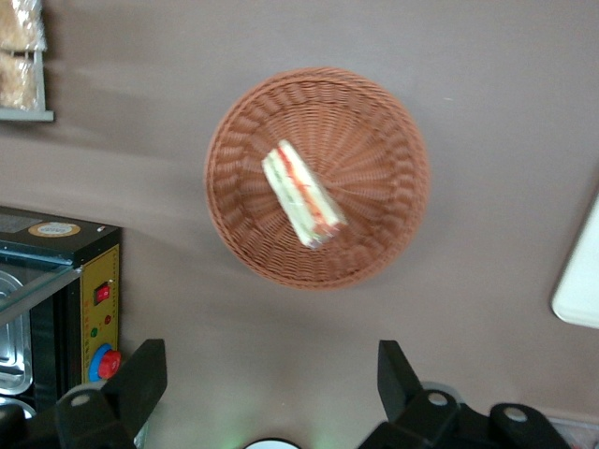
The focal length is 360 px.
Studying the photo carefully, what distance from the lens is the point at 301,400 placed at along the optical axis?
25.31 inches

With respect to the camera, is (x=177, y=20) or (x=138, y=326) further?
(x=138, y=326)

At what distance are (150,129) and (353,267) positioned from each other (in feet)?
1.16

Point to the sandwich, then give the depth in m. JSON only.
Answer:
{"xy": [301, 194], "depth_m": 0.441}

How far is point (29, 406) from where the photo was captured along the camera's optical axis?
49.8cm

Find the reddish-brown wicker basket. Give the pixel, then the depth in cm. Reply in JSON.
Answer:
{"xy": [374, 123], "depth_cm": 48.2}

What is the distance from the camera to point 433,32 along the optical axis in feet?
1.53

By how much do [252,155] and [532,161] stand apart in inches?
15.47

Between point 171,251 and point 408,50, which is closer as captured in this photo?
point 408,50

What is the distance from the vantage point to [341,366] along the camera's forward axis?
2.029 ft

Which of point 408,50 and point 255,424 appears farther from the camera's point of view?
point 255,424

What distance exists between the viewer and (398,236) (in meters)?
0.50

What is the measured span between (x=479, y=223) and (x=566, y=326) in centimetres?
23.3

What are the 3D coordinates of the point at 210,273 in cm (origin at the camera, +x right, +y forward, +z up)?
(-14.7, 58.1, -7.1)

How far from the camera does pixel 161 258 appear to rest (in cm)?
57.8

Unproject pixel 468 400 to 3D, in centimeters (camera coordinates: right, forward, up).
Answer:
(28.8, 62.5, -29.7)

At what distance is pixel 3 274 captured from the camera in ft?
1.45

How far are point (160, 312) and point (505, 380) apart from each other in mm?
593

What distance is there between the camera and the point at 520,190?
1.699ft

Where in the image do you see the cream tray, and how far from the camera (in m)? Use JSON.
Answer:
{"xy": [580, 282], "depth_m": 0.547}
